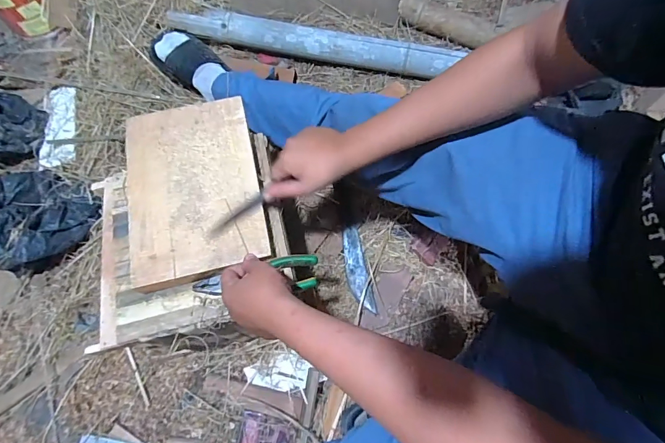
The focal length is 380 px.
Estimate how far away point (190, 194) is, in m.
0.565
